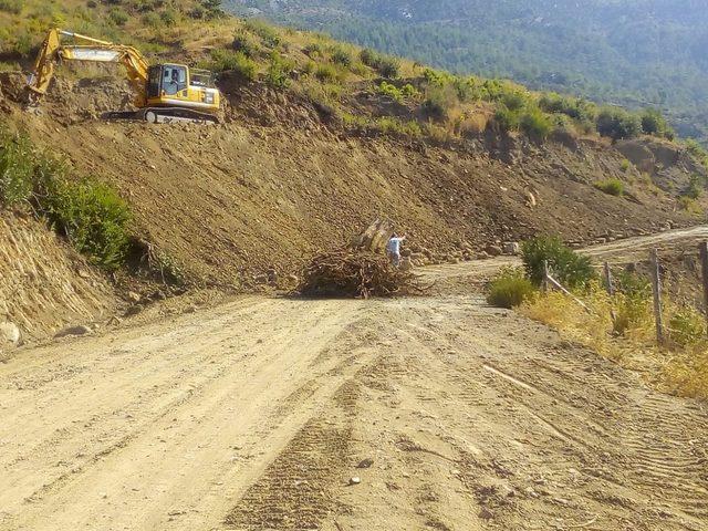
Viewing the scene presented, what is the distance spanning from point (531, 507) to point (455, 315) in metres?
10.2

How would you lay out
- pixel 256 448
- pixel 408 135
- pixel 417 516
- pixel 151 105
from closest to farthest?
pixel 417 516 → pixel 256 448 → pixel 151 105 → pixel 408 135

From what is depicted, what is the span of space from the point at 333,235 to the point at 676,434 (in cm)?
2003

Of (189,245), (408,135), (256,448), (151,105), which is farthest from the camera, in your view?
(408,135)

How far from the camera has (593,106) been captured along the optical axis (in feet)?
175

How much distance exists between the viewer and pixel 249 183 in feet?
85.3

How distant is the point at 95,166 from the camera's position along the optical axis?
67.0 feet

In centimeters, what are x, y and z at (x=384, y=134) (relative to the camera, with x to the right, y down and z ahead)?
(140, -601, 3544)

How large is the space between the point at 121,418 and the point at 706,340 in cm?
748

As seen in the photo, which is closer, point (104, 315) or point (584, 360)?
point (584, 360)

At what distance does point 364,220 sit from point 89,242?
13442mm

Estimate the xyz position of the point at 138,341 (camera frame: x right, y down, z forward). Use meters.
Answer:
(-3.48, 1.22, 12.48)

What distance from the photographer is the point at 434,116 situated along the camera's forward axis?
126ft

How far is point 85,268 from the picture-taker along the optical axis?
16.2 m

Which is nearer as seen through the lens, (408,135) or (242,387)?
(242,387)

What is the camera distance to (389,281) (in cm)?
2008

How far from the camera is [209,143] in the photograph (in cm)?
2634

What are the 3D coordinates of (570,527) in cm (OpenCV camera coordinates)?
(145, 175, 517)

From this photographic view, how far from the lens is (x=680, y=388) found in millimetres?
8547

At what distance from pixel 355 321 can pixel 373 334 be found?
1.79 metres

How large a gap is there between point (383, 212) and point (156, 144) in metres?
9.57

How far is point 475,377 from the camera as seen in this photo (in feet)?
30.9

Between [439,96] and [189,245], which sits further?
[439,96]
